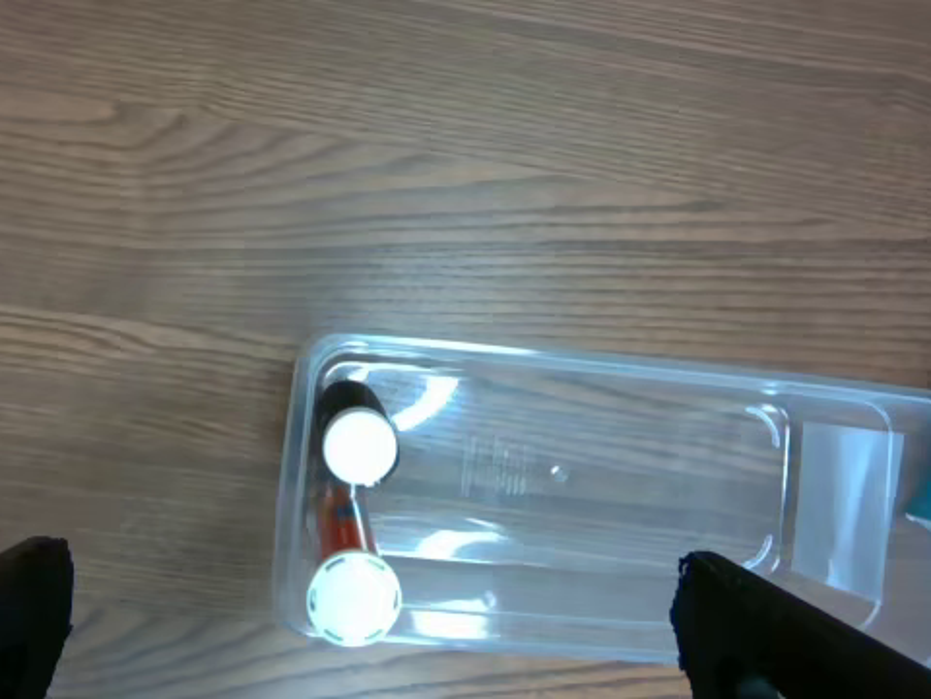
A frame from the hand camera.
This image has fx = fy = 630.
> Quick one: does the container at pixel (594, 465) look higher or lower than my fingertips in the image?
higher
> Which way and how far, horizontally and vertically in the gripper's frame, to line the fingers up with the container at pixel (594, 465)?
right by 134 millimetres; down by 156 millimetres
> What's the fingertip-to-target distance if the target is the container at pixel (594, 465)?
316 millimetres
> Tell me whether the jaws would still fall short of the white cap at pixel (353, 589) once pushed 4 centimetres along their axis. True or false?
true
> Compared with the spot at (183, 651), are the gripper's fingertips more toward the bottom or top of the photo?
top
